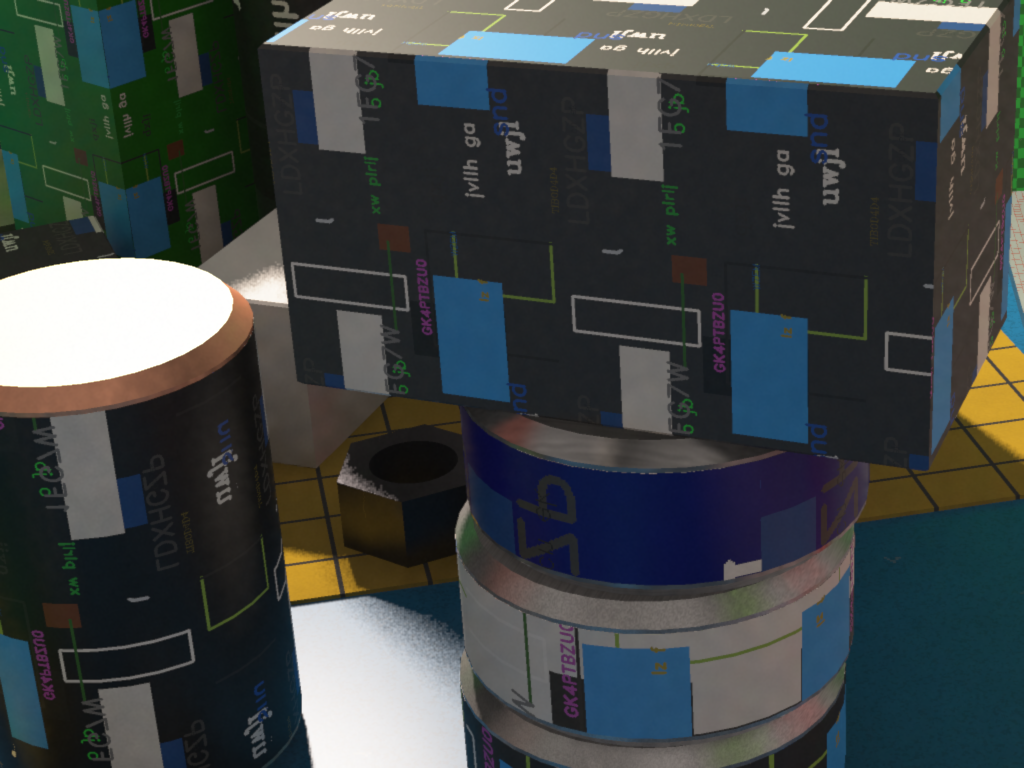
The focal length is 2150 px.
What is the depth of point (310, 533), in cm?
59.5
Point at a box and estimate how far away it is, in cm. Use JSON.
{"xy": [653, 210], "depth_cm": 39.1}
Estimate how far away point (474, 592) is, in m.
0.45
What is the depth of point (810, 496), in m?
0.42
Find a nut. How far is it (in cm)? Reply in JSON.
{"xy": [403, 495], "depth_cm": 56.9}
